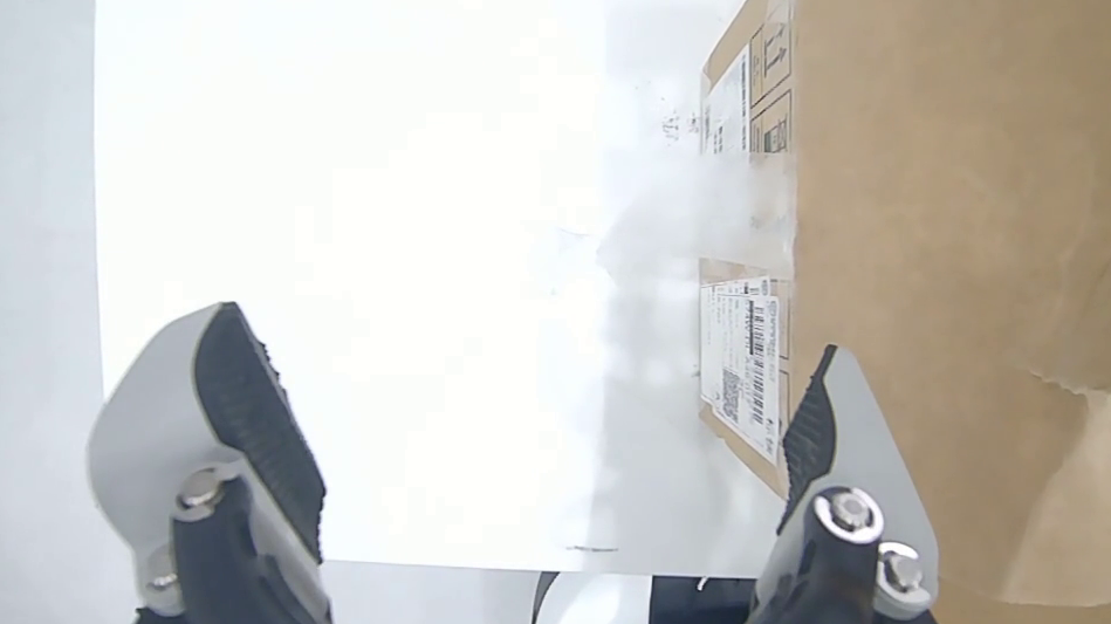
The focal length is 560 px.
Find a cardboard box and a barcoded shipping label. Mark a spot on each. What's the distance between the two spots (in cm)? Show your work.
Cardboard box: pixel (1033, 242), depth ≈ 13.6 cm
Barcoded shipping label: pixel (741, 320), depth ≈ 29.0 cm
Gap in the image plane ≈ 2.7 cm
Depth gap = 29.0 − 13.6 = 15.4 cm
Straight-line distance = √(gap in the image plane² + depth gap²) = √(2.7² + 15.4²) = 15.6 cm
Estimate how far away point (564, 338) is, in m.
0.39
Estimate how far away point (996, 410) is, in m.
0.14
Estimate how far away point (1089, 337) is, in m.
0.12
